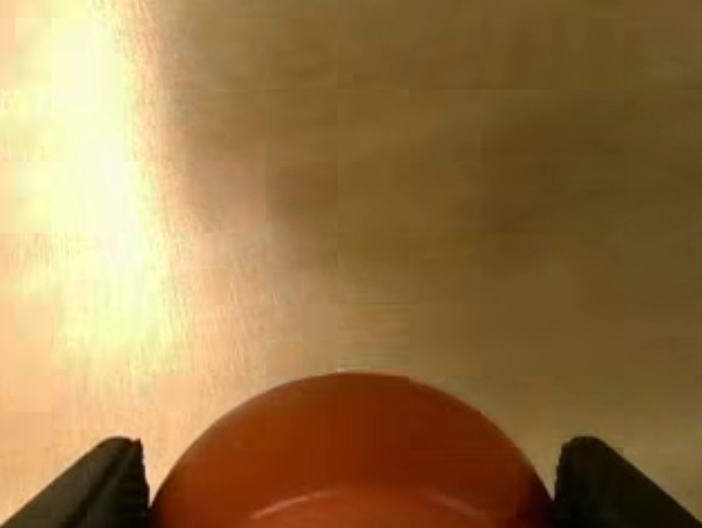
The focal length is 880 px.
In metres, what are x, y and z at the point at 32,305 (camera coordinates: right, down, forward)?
(-0.052, 0.007, 0.142)

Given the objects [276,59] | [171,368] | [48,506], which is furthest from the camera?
[171,368]

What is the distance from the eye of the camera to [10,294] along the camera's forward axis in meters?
0.14

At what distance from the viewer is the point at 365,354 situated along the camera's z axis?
150 mm

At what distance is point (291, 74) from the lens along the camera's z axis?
0.13 metres

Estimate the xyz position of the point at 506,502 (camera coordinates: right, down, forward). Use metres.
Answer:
(0.014, 0.021, 0.078)

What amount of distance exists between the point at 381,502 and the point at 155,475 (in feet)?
0.31

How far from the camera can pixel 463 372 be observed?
0.15 meters

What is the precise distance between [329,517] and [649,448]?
105mm

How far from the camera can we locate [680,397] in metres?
0.16

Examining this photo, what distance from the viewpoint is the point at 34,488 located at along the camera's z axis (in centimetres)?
15.9

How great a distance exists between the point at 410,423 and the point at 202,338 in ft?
0.24

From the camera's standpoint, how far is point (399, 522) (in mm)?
76

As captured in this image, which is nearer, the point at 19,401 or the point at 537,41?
the point at 537,41

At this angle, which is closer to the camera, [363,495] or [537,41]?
[363,495]

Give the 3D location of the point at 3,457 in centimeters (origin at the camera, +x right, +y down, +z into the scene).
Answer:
(-6.1, 3.4, 15.6)

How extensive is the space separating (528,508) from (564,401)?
0.264ft

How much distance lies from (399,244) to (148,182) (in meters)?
0.04

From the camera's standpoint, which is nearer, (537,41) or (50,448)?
(537,41)

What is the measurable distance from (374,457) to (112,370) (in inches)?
3.32

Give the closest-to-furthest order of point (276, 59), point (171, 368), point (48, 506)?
point (48, 506) < point (276, 59) < point (171, 368)

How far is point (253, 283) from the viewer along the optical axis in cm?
14.3

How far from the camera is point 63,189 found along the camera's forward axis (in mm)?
133
